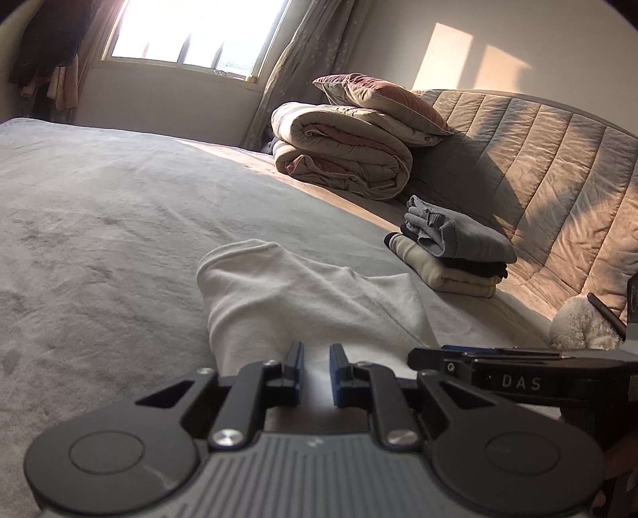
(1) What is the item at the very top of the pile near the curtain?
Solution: A pillow
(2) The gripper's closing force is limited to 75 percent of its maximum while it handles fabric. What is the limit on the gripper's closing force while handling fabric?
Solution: The closing force is limited to 75 percent of its maximum.
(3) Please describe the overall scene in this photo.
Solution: A sunlit bedroom is seen from over a black two-fingered gripper, with a white cloth on the grey-covered bed just ahead. Farther back are a small stack of folded fabric, a thick folded quilt and a quilted headboard. A bright window with curtains is at the back, and clothes hang at the left.
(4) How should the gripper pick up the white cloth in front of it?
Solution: Pinch a fold gently, then lift slowly
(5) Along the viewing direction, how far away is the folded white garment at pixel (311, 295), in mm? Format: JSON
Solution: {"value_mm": 210}
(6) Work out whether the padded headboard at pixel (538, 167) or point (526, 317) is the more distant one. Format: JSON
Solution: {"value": "padded headboard at pixel (538, 167)"}
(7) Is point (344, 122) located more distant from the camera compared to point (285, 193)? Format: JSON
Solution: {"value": true}
